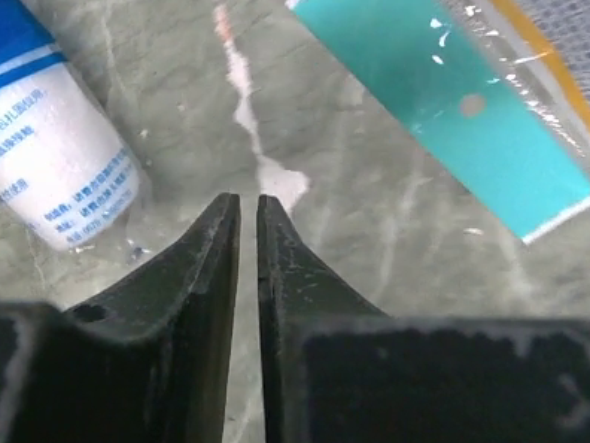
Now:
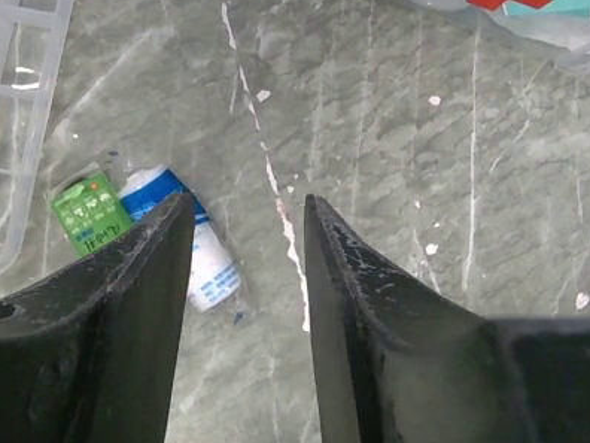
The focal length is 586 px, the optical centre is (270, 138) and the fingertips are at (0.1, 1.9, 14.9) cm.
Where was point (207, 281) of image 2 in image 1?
[59, 203]
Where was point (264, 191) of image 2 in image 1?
out of view
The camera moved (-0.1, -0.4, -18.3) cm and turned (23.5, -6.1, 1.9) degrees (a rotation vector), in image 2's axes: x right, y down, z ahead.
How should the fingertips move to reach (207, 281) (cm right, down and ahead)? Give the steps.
In image 1: (59, 203)
Lens distortion: small
Without the rotation = (59, 203) rotated by (-23.5, 6.1, -1.9) degrees = (110, 474)
Parallax in y = 474 - 281 = 193 px
Pixels from centre = 474 - 138 = 336 px
Depth = (focal length * move down - pixels from centre * move ahead) / parallax = (586 * (-0.4) - 336 * (-18.3)) / 193 = (-234.4 - (-6148.8)) / 193 = 5914.4 / 193 = 30.6 cm
Right of the camera = (x - centre x) * depth / focal length = (207 - 270) * 30.6 / 586 = -3.3 cm
Down from the camera = (y - centre y) * depth / focal length = (281 - 138) * 30.6 / 586 = 7.5 cm
From the fingertips = (right, down, depth) - fingertips = (-3.3, 7.5, 30.6) - (0.1, 1.9, 14.9) = (-3.4, 5.6, 15.7) cm
Is that point where the fingertips would close? no
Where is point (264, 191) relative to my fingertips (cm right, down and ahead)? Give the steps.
In image 1: out of view, so can't triangulate
Estimated depth ≈ 35.4 cm
Right of the camera = (x - centre x) * depth / focal length = (264 - 270) * 35.4 / 586 = -0.4 cm
Down from the camera = (y - centre y) * depth / focal length = (191 - 138) * 35.4 / 586 = 3.2 cm
From the fingertips = (right, down, depth) - fingertips = (-0.4, 3.2, 35.4) - (0.1, 1.9, 14.9) = (-0.5, 1.3, 20.5) cm
Is that point where the fingertips would close? no
